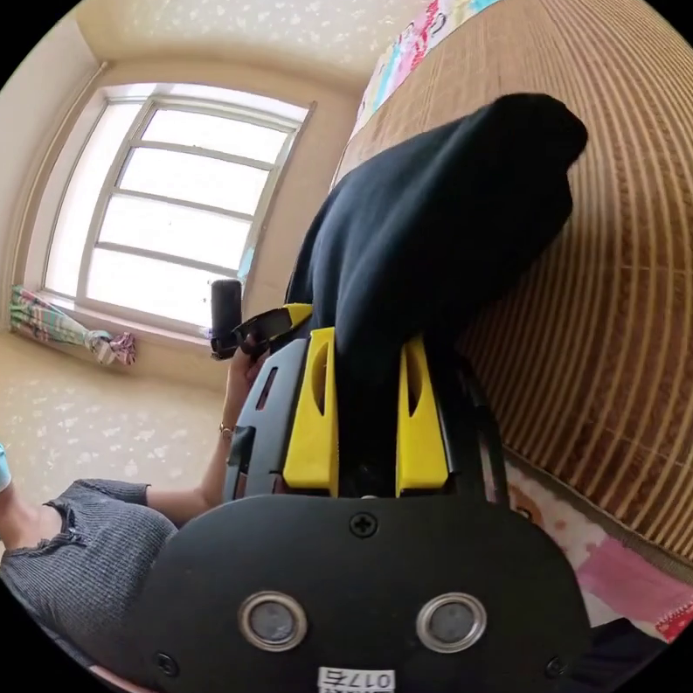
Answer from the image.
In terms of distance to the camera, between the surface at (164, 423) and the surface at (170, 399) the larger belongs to the surface at (170, 399).
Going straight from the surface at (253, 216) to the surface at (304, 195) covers 0.35 meters.
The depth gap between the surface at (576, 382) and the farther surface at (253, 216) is 1.26 meters.
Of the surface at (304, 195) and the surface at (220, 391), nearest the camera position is the surface at (304, 195).
